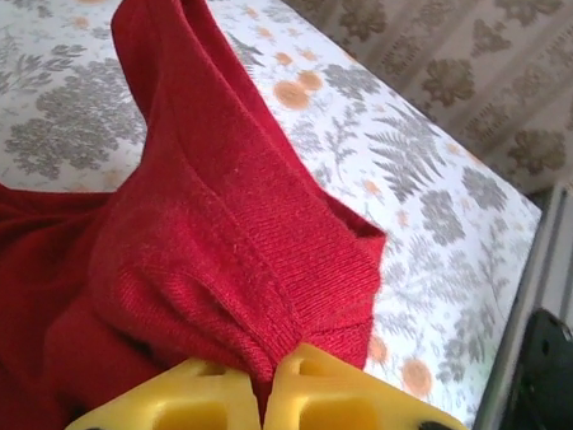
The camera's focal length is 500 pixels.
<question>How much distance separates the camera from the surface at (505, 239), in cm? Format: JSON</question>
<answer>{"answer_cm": 55.0}</answer>
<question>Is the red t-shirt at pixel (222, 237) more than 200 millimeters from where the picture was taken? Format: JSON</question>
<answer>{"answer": false}</answer>
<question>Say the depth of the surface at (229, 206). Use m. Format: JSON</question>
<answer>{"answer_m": 0.086}</answer>
